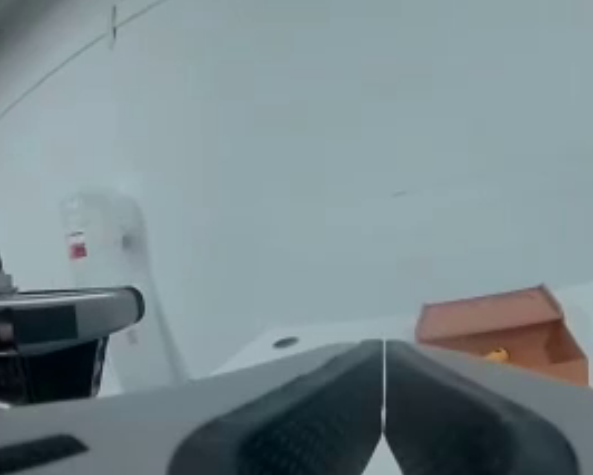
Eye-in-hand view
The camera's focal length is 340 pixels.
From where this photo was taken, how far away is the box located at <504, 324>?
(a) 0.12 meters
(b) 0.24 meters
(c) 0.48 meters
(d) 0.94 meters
c

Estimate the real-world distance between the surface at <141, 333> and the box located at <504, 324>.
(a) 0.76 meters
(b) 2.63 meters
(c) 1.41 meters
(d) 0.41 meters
c

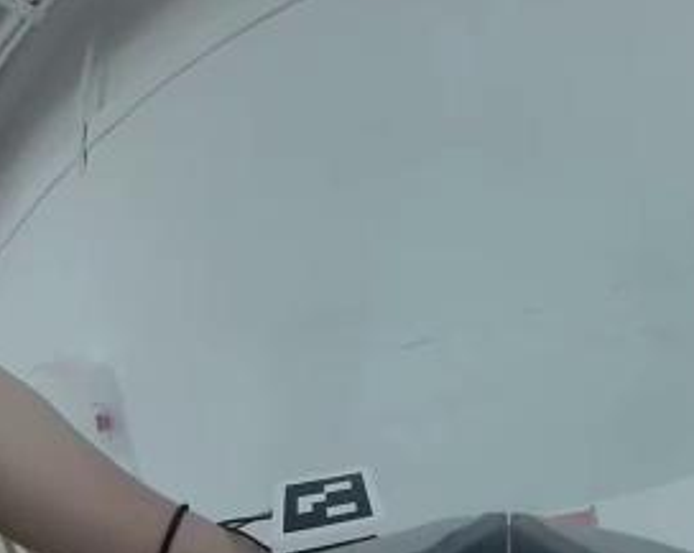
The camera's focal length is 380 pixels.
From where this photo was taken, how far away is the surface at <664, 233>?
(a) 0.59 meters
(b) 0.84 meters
a

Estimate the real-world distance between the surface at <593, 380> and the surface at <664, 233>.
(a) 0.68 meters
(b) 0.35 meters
b

